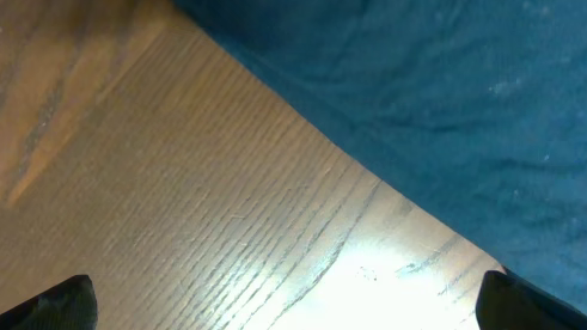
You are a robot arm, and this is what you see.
**Question:** Distance of the dark blue garment at (478, 92) from the lens? [inches]
**Answer:** Around 8.5 inches

**Question:** please estimate depth for the point at (325, 166)
[inches]
**Answer:** Around 9.0 inches

**Question:** Farther one, the point at (106, 67) or the point at (536, 244)?
**Answer:** The point at (536, 244)

